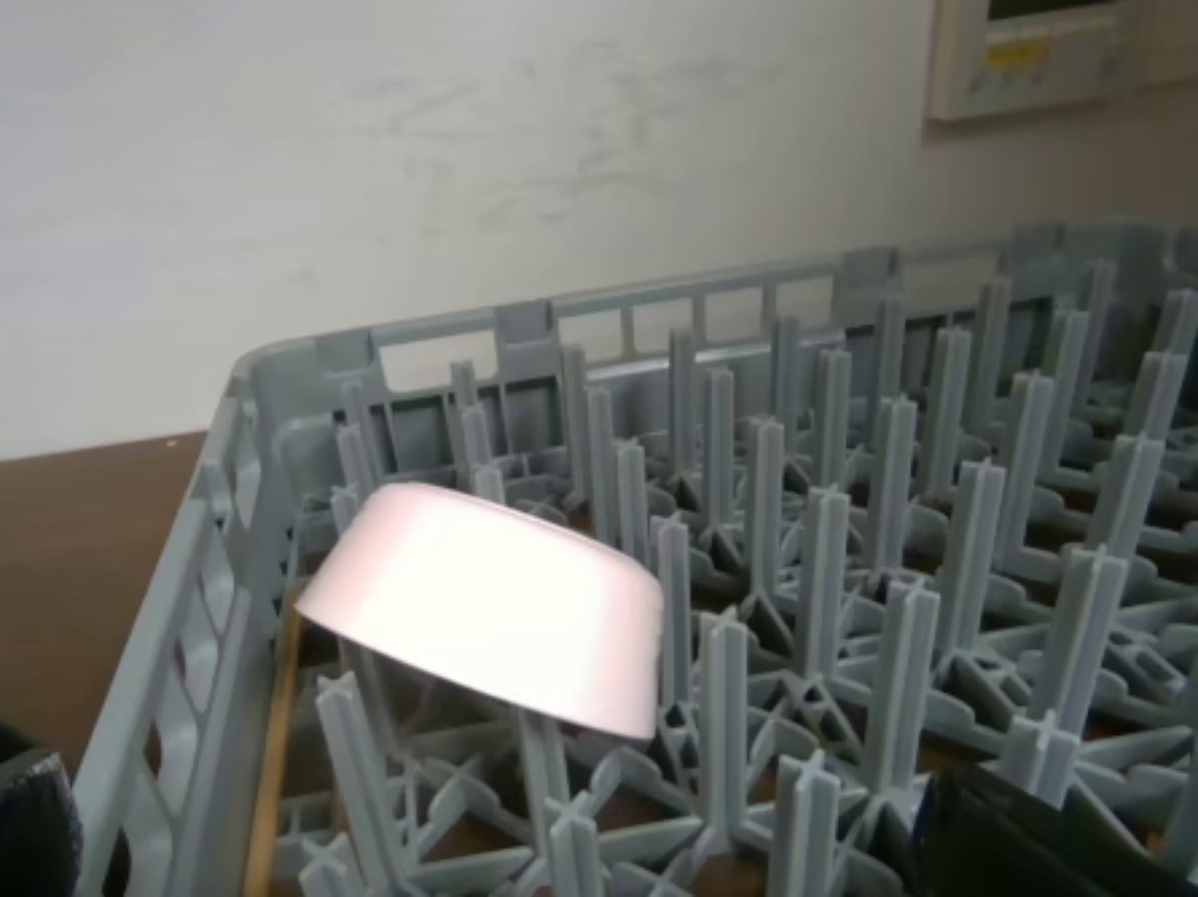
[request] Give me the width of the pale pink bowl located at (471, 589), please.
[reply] 5.0 cm.
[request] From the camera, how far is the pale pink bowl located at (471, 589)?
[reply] 23.6 cm.
